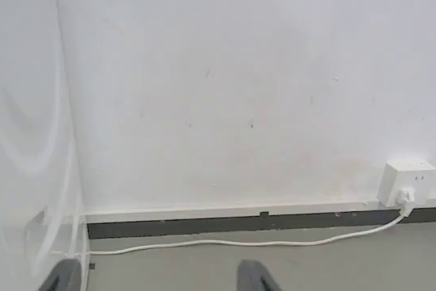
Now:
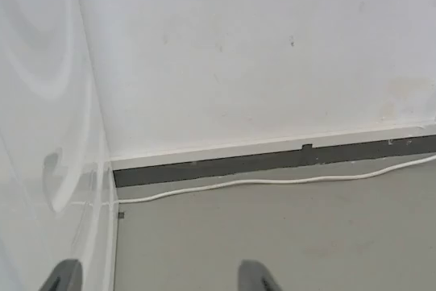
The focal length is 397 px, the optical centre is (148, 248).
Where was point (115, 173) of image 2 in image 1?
[89, 226]
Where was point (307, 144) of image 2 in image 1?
[264, 212]
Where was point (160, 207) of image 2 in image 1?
[130, 261]
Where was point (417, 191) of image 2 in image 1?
[359, 259]
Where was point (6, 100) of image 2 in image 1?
[0, 183]
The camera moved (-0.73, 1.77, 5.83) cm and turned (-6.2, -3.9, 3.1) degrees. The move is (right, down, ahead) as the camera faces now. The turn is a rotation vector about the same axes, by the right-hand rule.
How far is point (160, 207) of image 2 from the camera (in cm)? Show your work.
Match in image 1: (130, 261)
Lens distortion: small
With the camera's turn undone = (130, 261) rotated by (6.2, 3.9, -3.1) degrees = (157, 218)
Parallax in y = 218 - 207 = 11 px
Pixels from centre = 218 - 248 = -30 px
Depth = (focal length * move down - pixels from centre * move ahead) / parallax = (397 * 1.77 - (-30) * 5.83) / 11 = (702.69 - (-174.9)) / 11 = 877.59 / 11 = 79.8 cm
